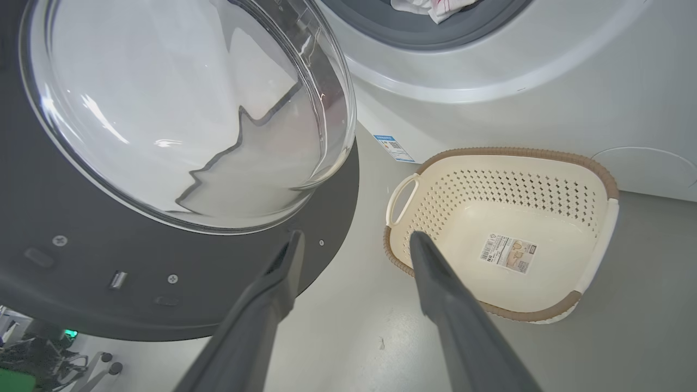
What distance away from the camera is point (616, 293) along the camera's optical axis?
36.6cm

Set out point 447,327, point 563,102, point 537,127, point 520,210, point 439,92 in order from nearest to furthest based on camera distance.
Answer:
1. point 447,327
2. point 563,102
3. point 537,127
4. point 439,92
5. point 520,210

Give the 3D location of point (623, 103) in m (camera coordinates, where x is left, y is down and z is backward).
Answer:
(-0.294, -0.123, -0.268)

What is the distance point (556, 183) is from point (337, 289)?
1.724ft

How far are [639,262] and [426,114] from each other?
1.284 feet

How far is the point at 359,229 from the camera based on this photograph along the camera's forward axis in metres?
0.768

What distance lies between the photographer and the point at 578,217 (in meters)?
0.417

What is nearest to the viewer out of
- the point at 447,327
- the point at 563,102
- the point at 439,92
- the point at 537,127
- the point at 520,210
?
the point at 447,327

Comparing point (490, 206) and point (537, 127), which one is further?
point (490, 206)

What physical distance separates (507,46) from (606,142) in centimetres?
17.8

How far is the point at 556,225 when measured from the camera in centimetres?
44.8

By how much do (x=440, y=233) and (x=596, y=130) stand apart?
317mm

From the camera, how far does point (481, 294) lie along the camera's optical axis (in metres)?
0.478

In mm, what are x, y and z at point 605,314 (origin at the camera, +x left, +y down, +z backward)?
(-369, 136, -364)

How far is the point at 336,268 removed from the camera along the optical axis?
74.2 centimetres

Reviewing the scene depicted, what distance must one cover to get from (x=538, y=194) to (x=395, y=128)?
0.304 metres

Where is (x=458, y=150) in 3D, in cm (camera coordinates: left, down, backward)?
(-19.9, -12.3, -47.7)

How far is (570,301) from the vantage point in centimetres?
27.8

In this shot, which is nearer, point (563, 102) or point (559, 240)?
point (563, 102)

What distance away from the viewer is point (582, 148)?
35.4 centimetres

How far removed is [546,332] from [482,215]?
0.764 ft

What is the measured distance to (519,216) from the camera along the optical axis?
0.496m

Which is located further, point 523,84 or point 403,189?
point 403,189
